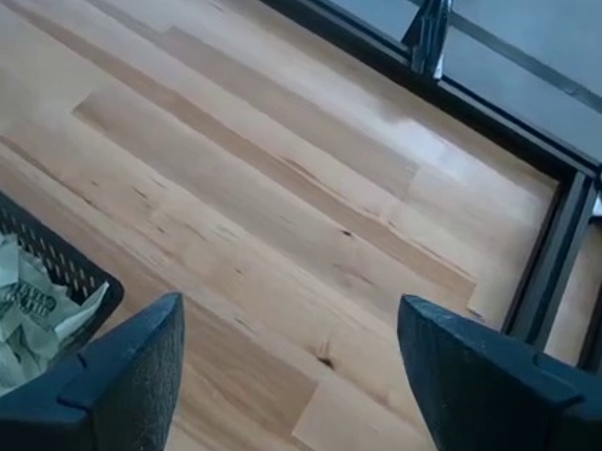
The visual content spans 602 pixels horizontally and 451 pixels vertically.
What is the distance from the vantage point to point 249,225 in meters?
0.312

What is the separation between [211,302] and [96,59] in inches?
8.15

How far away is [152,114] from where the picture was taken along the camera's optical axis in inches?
12.96

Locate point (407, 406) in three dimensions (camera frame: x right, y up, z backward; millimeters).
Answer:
(65, -111, -288)

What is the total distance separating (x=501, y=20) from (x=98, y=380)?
2121 mm

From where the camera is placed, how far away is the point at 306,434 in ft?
0.878

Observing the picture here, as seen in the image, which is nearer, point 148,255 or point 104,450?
point 104,450

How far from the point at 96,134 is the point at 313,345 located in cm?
20.7

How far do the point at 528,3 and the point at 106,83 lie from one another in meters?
2.069

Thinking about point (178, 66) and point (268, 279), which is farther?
point (178, 66)

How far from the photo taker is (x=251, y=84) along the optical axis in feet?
1.182

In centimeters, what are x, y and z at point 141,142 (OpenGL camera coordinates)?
(-11.3, 5.8, -31.8)

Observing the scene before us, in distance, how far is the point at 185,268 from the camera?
0.949 ft

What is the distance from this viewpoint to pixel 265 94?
35.9 centimetres

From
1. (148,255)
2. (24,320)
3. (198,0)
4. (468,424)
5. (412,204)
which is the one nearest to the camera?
(468,424)

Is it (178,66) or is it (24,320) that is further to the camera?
(178,66)

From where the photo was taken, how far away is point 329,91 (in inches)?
14.77

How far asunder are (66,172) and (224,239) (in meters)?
0.115

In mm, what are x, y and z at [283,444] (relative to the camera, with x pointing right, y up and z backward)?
(-10, -126, -262)

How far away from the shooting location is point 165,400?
0.087m

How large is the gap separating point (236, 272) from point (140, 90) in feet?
0.517

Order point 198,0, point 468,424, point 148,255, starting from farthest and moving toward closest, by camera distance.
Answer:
point 198,0 → point 148,255 → point 468,424

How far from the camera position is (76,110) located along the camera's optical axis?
0.316 metres
